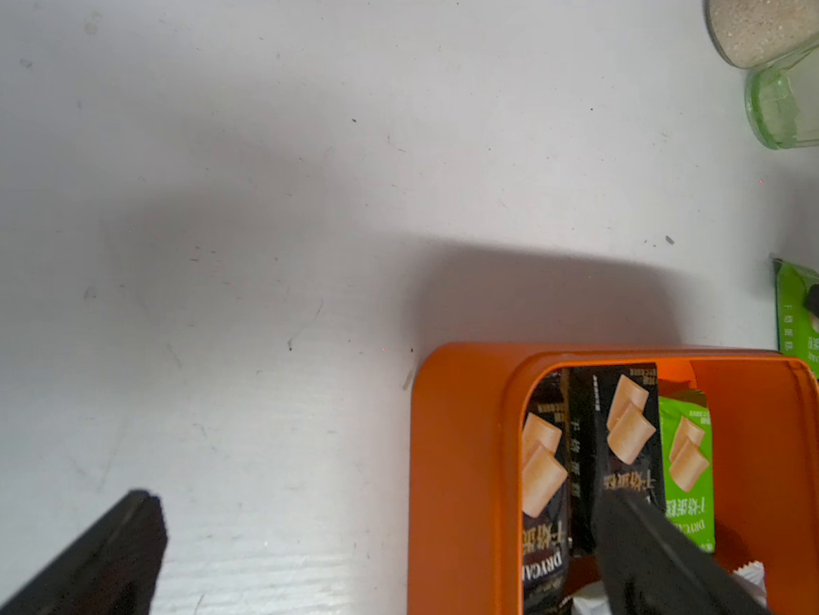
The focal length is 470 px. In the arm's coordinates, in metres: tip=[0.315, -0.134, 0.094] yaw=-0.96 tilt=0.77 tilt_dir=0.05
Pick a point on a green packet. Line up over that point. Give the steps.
Green packet: at (806, 337)
Where the gripper would land: (277, 428)
Offset right in the picture ~ 0.342 m
Offset up in the picture ~ 0.025 m
Picture right, in the arm's axes = (cos(yaw), sin(yaw)) = (cos(-0.96), sin(-0.96)) = (0.574, -0.819)
Picture up, in the arm's axes = (-sin(yaw), cos(yaw)) = (0.819, 0.574)
Move = offset right * picture right + offset up * picture up = 0.342 * (0.574, -0.819) + 0.025 * (0.819, 0.574) = (0.217, -0.266) m
New position = tip + move = (0.315, -0.134) + (0.217, -0.266) = (0.532, -0.400) m
Length of the move = sqrt(0.217**2 + (-0.266)**2) = 0.343 m
Already lined up (within 0.02 m)? 0.343 >= 0.02, so no
